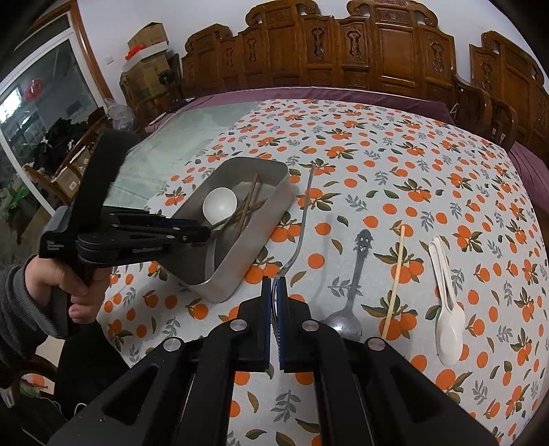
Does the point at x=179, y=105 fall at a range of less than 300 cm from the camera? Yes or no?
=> yes
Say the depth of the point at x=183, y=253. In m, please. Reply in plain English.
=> The point at x=183, y=253 sits 0.297 m from the camera.
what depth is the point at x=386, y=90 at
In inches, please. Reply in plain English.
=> The point at x=386, y=90 is at a depth of 33.4 in.
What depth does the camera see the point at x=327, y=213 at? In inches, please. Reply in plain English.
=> In camera coordinates, the point at x=327, y=213 has a depth of 11.4 in.
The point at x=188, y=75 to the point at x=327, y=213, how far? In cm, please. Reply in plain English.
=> As the crow flies, the point at x=188, y=75 to the point at x=327, y=213 is 199.1 cm.
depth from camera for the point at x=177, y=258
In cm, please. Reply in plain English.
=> From where the picture was taken, the point at x=177, y=258 is about 29.1 cm away.
